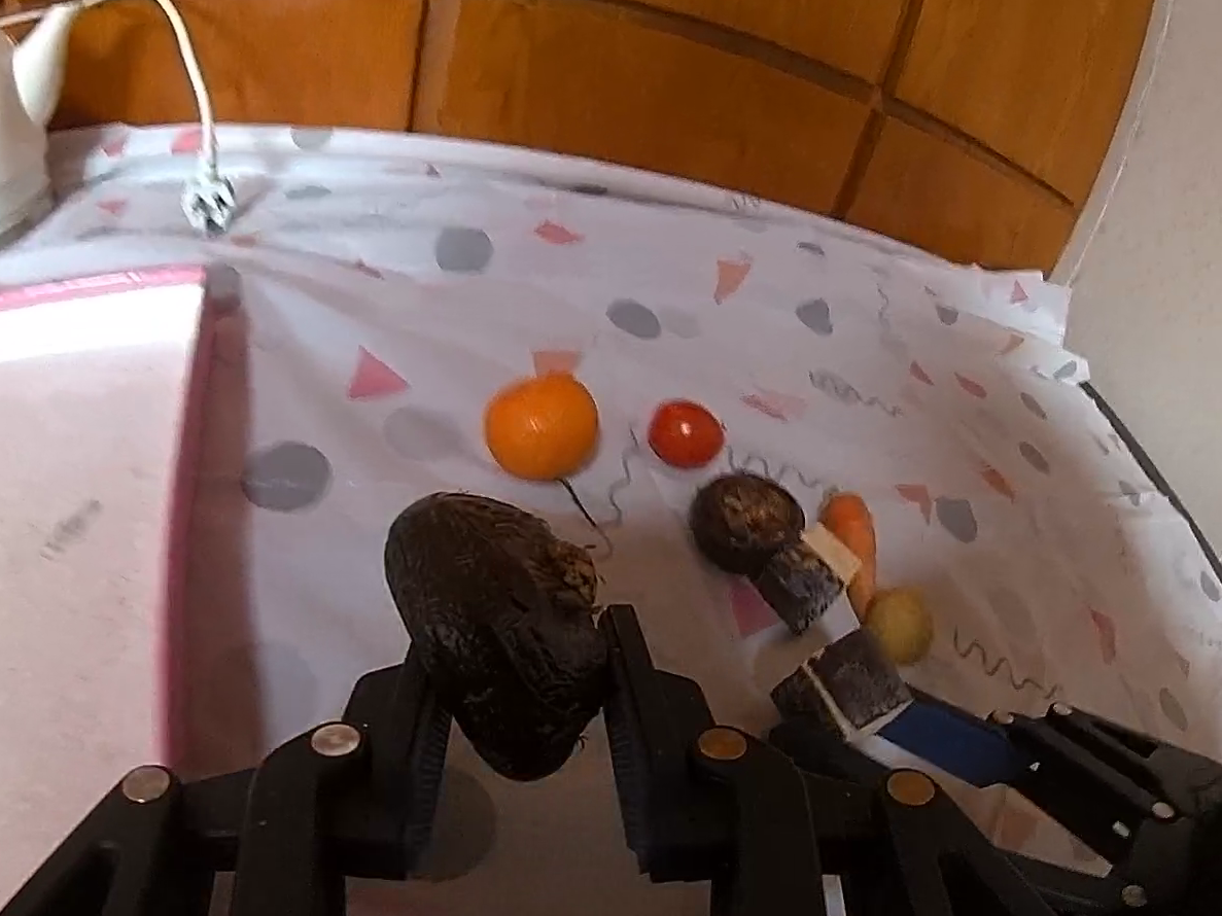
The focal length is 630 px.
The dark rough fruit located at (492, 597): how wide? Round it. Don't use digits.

Three centimetres

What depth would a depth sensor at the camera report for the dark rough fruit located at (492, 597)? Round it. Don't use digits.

Nine centimetres

